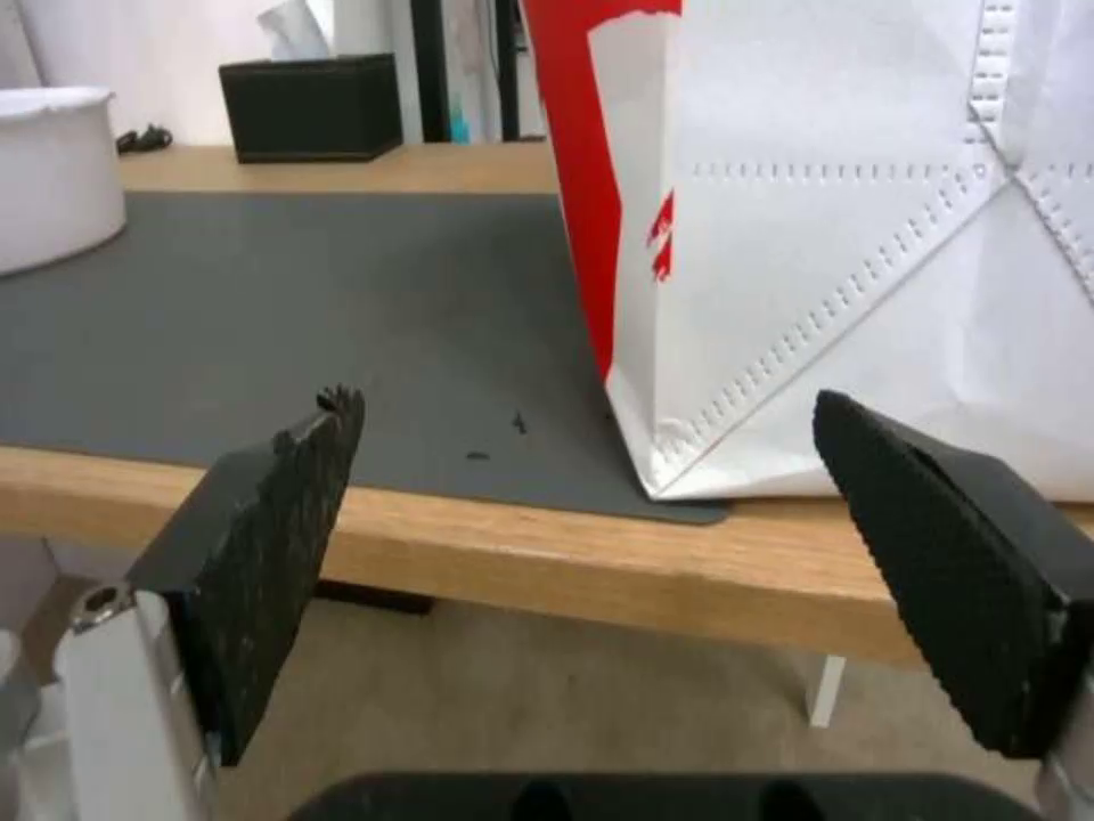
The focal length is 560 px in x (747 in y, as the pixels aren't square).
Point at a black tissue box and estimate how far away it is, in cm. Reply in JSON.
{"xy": [302, 110], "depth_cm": 73.8}
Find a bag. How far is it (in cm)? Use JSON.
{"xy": [822, 192], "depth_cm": 18.2}
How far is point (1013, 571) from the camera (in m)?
0.075
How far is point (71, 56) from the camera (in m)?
0.906
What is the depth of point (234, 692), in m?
0.079
